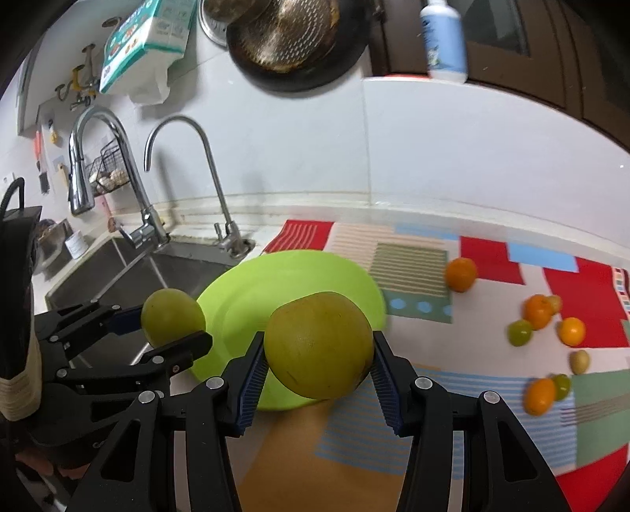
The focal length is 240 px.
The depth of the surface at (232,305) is 283 mm.
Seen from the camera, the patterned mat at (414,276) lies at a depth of 293 mm.
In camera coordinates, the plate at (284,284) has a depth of 305 mm.
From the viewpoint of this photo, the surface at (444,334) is 219 mm away.
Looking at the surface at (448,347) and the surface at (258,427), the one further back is the surface at (448,347).
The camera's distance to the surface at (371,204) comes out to 379 mm.
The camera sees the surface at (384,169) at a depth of 338 mm.
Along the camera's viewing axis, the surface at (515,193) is 268 mm out.
